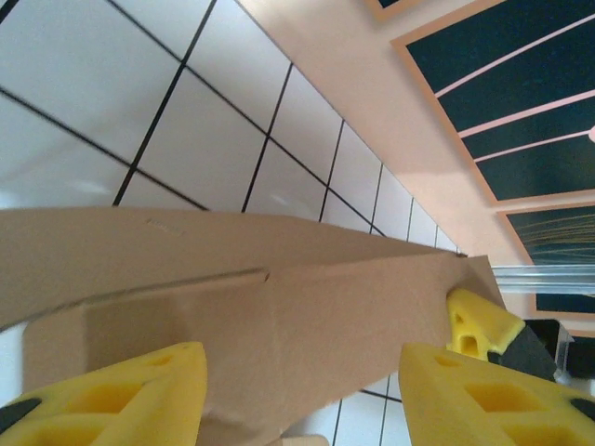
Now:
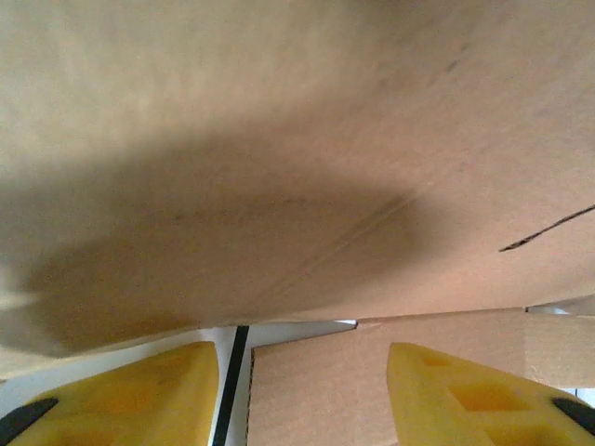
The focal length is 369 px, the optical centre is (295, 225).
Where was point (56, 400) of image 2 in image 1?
on the gripper
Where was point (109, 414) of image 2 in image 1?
on the gripper
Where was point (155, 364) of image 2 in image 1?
on the gripper
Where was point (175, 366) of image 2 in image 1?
on the gripper
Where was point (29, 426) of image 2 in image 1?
on the gripper
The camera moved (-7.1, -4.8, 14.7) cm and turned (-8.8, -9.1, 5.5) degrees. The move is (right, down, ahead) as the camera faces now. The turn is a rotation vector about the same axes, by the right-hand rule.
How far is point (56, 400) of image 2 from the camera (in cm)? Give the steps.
In image 1: it moves with the camera, so can't triangulate
Depth by eye ≈ 6.4 cm
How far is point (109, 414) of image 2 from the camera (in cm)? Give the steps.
In image 1: it moves with the camera, so can't triangulate
Depth by eye ≈ 6.0 cm
